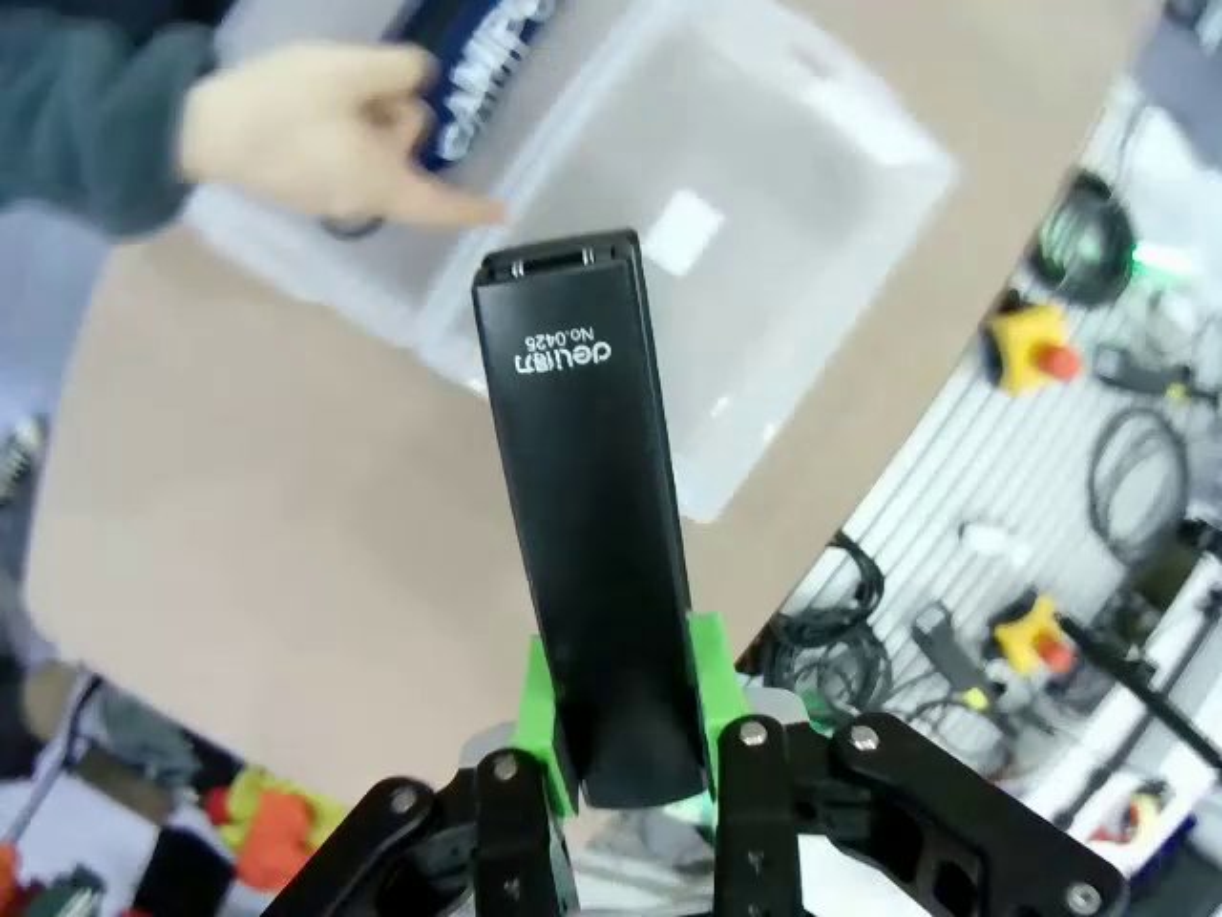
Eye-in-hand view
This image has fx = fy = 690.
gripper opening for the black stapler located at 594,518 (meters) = 0.03
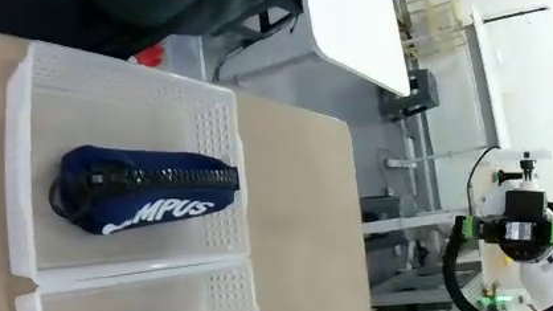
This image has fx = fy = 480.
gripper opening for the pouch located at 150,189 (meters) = 0.08
